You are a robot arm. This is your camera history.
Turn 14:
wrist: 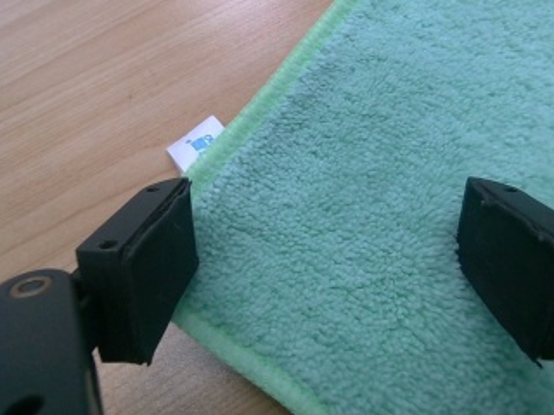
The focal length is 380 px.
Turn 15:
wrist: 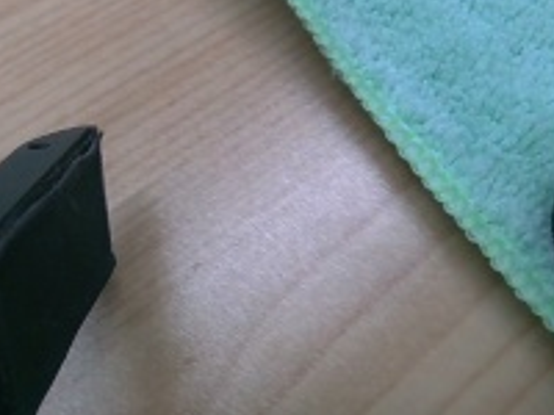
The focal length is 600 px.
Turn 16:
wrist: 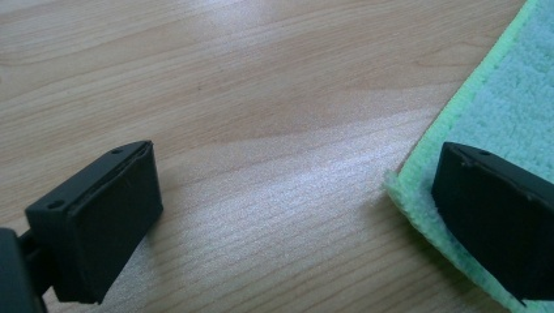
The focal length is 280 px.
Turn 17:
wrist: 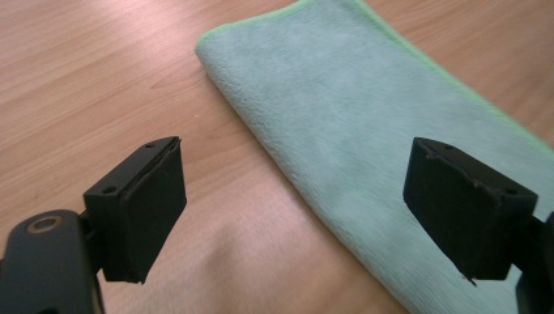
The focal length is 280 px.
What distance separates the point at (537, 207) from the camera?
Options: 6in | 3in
6in

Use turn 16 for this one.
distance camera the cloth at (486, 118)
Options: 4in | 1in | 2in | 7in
4in

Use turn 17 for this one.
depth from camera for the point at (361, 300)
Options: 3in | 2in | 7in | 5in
5in

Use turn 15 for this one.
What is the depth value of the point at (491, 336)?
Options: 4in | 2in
4in

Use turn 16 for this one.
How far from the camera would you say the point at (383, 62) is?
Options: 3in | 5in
5in

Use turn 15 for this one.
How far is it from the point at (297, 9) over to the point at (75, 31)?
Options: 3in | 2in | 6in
2in

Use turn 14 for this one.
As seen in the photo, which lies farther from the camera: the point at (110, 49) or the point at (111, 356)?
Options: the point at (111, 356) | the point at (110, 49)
the point at (110, 49)

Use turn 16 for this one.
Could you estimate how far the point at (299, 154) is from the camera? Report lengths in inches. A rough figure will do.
4in

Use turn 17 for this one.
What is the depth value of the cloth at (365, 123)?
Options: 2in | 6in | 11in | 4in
6in

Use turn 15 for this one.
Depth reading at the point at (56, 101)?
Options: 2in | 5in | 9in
5in

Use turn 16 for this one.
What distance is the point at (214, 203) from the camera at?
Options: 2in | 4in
4in

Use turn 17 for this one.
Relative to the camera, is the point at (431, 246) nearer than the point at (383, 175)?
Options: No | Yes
Yes

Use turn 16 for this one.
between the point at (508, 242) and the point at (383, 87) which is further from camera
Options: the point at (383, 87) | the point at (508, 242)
the point at (383, 87)

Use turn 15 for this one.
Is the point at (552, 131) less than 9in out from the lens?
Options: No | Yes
Yes

